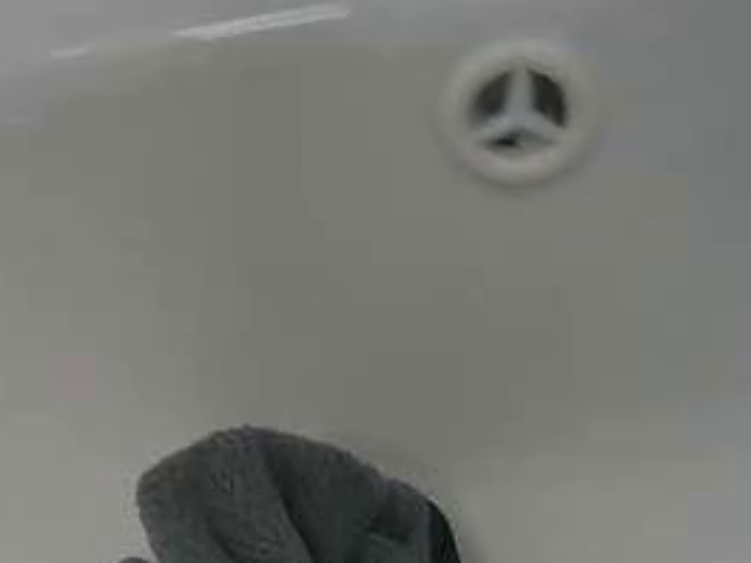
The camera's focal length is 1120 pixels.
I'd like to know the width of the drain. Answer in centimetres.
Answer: 2.8
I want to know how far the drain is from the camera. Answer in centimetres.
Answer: 21.2
